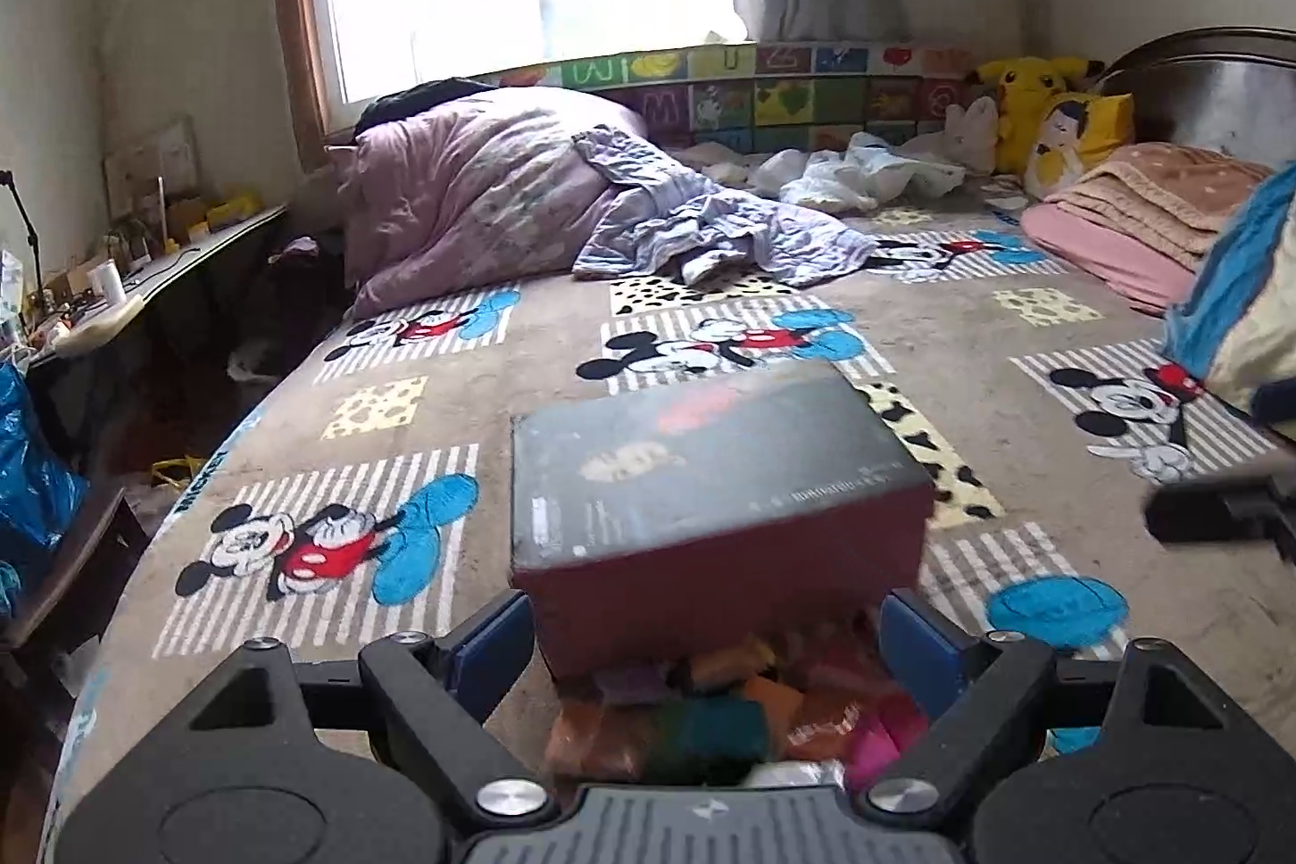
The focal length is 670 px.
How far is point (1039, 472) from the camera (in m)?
0.590
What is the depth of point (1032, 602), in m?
0.458
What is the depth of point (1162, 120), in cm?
117.1
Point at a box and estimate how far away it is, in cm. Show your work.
Pixel: (692, 516)
Edges: (512, 550), (926, 473)
Span in pixels = √((926 − 512)² + (550 − 473)²) = 421 px
Real span ≈ 27.4 cm
Depth = focal length × real span / span in pixels = 670 × 27.4 / 421 = 43.6 cm
